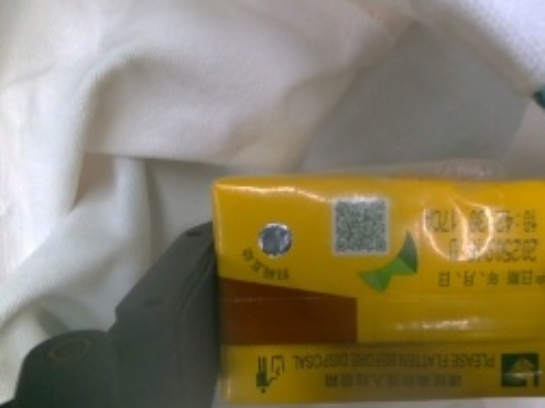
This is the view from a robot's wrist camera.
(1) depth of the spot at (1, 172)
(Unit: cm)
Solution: 15.6cm
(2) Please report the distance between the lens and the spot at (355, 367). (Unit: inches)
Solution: 3.1in
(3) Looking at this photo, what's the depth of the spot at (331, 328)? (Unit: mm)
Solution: 78mm
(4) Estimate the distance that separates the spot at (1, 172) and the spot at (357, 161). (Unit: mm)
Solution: 114mm
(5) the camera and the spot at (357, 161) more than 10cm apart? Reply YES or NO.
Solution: YES
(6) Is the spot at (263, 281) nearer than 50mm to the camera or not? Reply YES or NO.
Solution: NO
